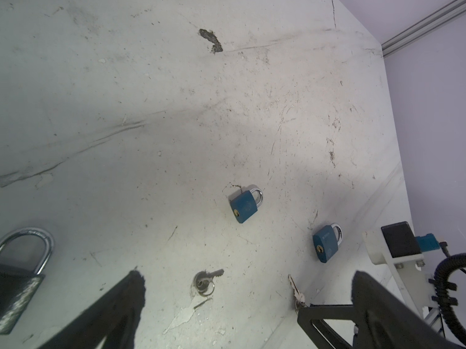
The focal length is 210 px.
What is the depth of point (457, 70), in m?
0.547
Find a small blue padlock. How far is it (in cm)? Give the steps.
Location: (327, 242)
Endpoints: (319, 230), (336, 251)
Apparent size = sqrt((336 - 319)**2 + (251 - 230)**2) = 27 px
Actual size ~ 4.0 cm
Depth = focal length * actual size / apparent size = 210 * 4.0 / 27 = 31.1 cm
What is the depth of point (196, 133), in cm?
21.5
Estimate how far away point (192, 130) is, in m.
0.212
